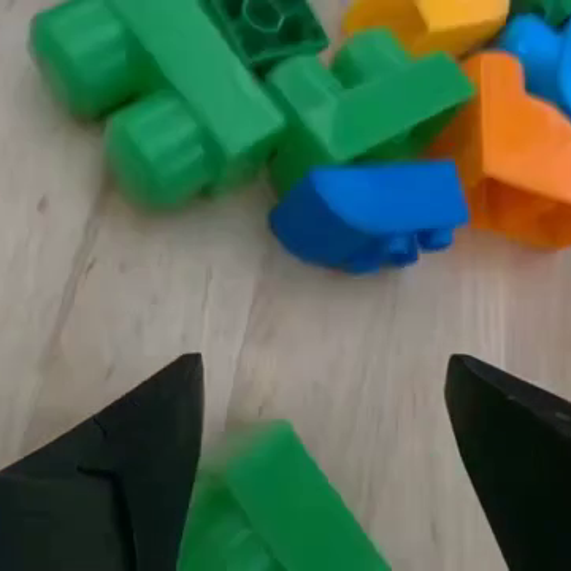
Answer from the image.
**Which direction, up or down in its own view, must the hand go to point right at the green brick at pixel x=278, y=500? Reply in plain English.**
From the wrist cam's viewpoint, getting the tool on the green brick at pixel x=278, y=500 means going down.

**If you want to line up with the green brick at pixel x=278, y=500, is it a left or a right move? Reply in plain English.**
To reach the green brick at pixel x=278, y=500, the hand has to go left.

